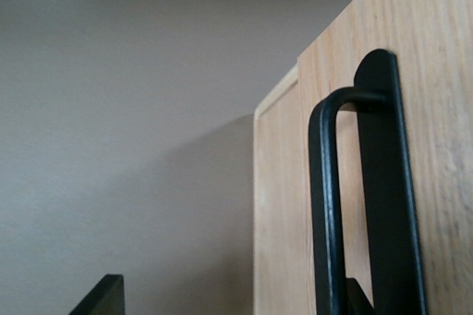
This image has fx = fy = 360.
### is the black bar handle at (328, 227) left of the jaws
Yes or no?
no

